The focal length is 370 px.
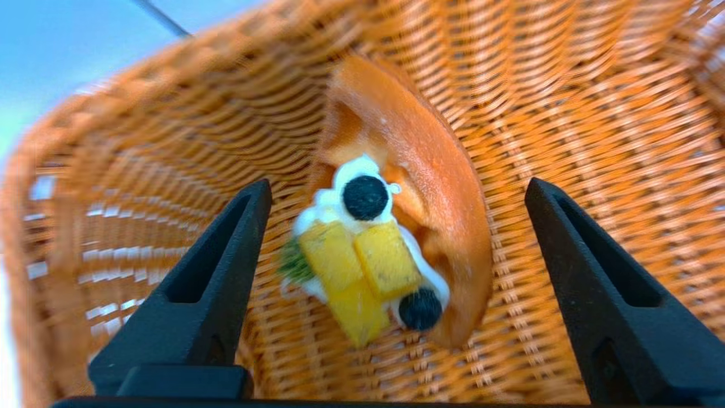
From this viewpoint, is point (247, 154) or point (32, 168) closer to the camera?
point (32, 168)

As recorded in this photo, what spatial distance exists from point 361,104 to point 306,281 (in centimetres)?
6.1

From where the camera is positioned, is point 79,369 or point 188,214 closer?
point 79,369

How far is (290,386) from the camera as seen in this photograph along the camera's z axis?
178 mm

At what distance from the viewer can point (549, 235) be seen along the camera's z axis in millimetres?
109

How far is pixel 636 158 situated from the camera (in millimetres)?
155

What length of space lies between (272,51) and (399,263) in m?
0.078

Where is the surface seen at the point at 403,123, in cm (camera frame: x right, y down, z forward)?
(1.1, -2.4, 10.7)

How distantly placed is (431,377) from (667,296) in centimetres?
11.2

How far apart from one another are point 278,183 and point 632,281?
14.8cm

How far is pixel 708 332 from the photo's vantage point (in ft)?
0.228

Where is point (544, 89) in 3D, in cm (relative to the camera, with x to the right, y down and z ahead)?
(8.1, -5.2, 16.4)

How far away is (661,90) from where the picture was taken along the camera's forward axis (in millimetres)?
156

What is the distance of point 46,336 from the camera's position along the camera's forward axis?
120mm

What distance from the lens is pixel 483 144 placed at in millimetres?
171

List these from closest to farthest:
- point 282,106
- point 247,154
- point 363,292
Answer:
point 363,292 → point 282,106 → point 247,154

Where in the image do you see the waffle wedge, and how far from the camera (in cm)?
(396, 250), 10.6 cm

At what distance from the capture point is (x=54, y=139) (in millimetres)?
123
